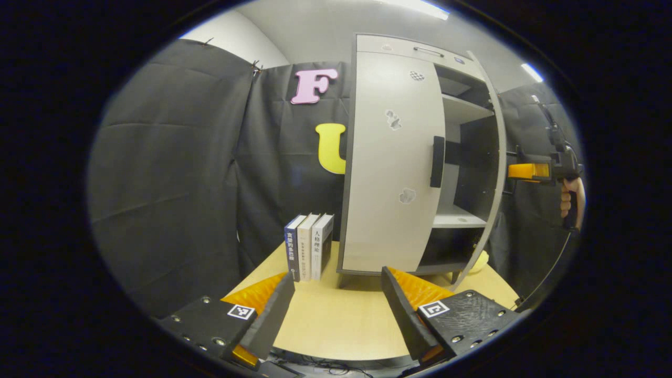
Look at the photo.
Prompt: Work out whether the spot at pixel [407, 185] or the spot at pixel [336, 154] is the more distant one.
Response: the spot at pixel [336, 154]

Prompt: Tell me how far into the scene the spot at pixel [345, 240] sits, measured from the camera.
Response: about 49.6 cm

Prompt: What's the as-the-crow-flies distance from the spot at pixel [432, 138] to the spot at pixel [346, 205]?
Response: about 32.5 cm

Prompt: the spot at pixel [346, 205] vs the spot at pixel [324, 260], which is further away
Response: the spot at pixel [324, 260]

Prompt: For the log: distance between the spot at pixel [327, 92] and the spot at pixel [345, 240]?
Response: about 96.2 cm

